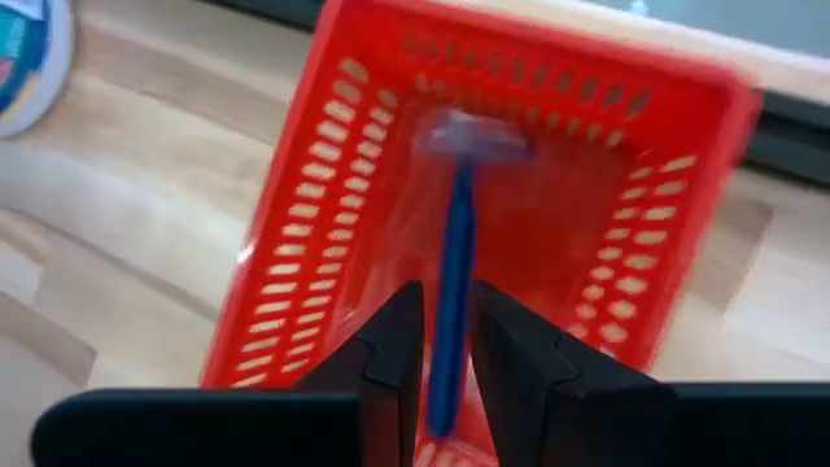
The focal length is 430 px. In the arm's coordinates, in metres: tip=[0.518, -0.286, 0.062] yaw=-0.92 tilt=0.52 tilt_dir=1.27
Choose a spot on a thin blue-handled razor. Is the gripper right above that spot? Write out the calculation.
Thin blue-handled razor: pixel (453, 280)
Where the gripper would land: (488, 288)
Gap right in the image ~ -0.010 m
Gap up in the image ~ 0.003 m
Image right, in the arm's axes = (cos(yaw), sin(yaw)) = (cos(-0.92), sin(-0.92)) = (0.606, -0.796)
Image up, in the arm's axes = (-sin(yaw), cos(yaw)) = (0.796, 0.606)
Move = gap right * image right + gap up * image up = -0.010 * (0.606, -0.796) + 0.003 * (0.796, 0.606) = (-0.004, 0.010) m
New position = tip + move = (0.518, -0.286) + (-0.004, 0.010) = (0.514, -0.276) m
Distance to move = sqrt((-0.004)**2 + 0.010**2) = 0.011 m
Lined up (within 0.02 m)? 0.011 < 0.02, so yes
